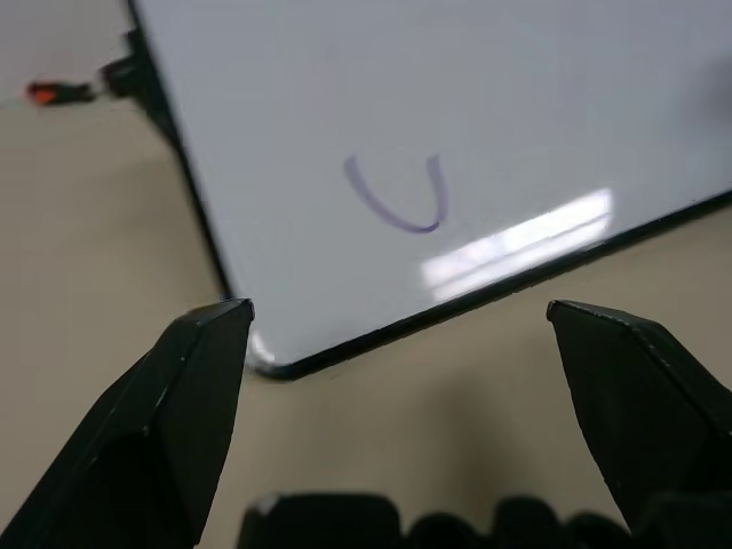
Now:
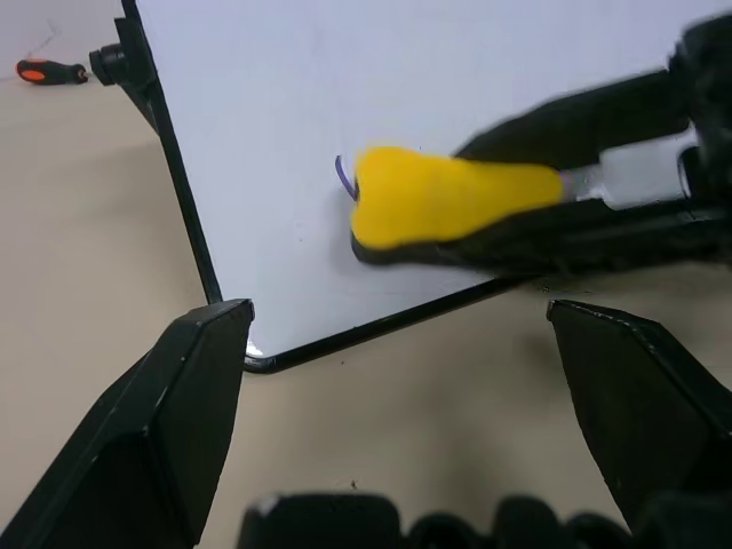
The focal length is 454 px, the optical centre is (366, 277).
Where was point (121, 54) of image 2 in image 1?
[129, 68]
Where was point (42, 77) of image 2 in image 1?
[54, 96]
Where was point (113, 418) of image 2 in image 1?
on the gripper
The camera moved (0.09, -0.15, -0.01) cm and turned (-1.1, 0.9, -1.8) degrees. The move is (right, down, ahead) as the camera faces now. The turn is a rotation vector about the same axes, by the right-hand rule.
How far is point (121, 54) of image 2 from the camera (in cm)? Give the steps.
Match in image 1: (129, 68)
Lens distortion: small
Corrected for the turn = (129, 68) rotated by (1.1, -0.9, 1.8) degrees = (125, 48)
Shift in y = 48 − 54 = -6 px, too small to triangulate
Depth ≈ 15.8 cm
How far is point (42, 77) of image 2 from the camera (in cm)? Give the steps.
Match in image 1: (54, 96)
Lens distortion: small
Corrected for the turn = (54, 96) rotated by (1.1, -0.9, 1.8) degrees = (47, 74)
Shift in x = 47 − 42 = 5 px, too small to triangulate
Depth ≈ 39.3 cm
